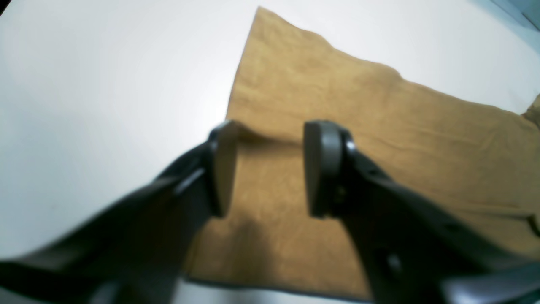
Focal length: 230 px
Of pixel [404, 218] and pixel [407, 162], the lower depth value goes to pixel [404, 218].
In camera coordinates, pixel [24, 79] has a depth of 18.7cm.
Seen from the camera, pixel [365, 36] lies at a depth of 28.9cm.
The range from the camera to pixel [250, 226] is 18.5cm.
Pixel [289, 259] is at a depth of 18.2cm.
The camera depth at pixel [445, 27] is 33.2cm.
Straight-line distance, pixel [404, 218] to pixel [24, 79]: 28.5cm.
